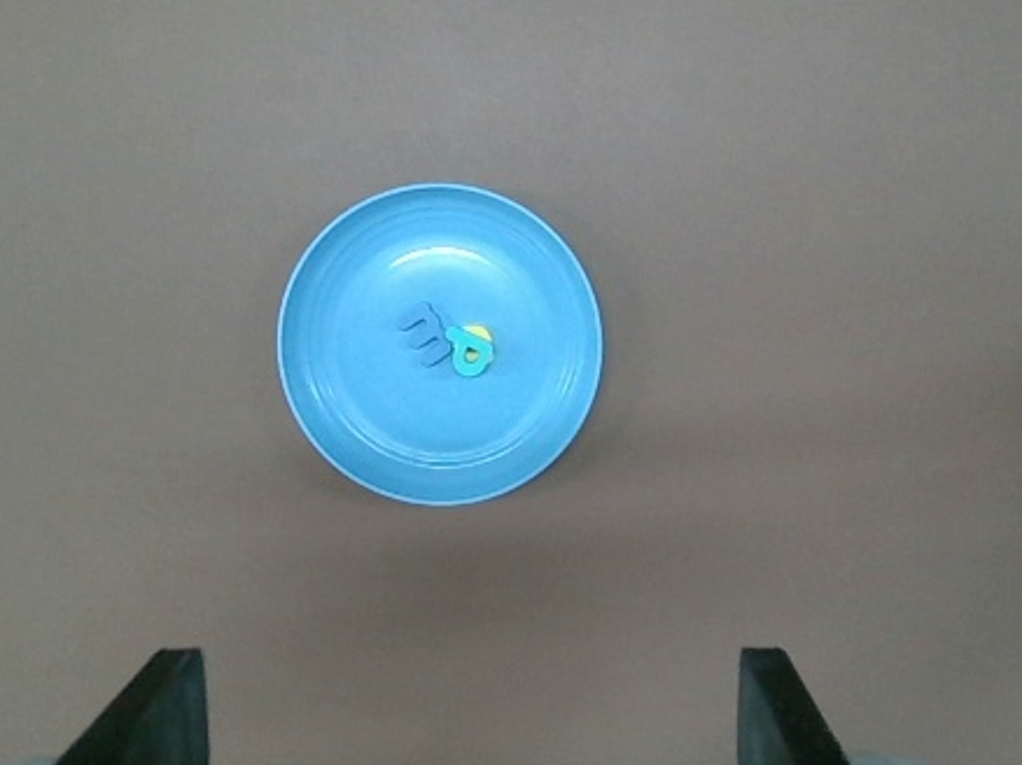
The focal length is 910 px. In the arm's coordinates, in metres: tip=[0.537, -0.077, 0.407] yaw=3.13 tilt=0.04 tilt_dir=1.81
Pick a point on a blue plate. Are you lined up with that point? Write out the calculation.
Blue plate: at (341, 434)
Spot straight below the gripper: (509, 343)
Offset right in the picture ≈ -0.105 m
Offset up in the picture ≈ -0.053 m
Picture right, in the arm's axes = (cos(yaw), sin(yaw)) = (cos(3.13), sin(3.13)) = (-1.000, 0.012)
Picture up, in the arm's axes = (-sin(yaw), cos(yaw)) = (-0.012, -1.000)
Move = offset right · picture right + offset up · picture up = -0.105 · (-1.000, 0.012) + (-0.053) · (-0.012, -1.000) = (0.106, 0.052) m
New position = tip + move = (0.537, -0.077) + (0.106, 0.052) = (0.643, -0.025) m
Distance to move = √(0.106² + 0.052²) = 0.118 m
Lined up (within 0.02 m)? 0.118 ≥ 0.02, so no
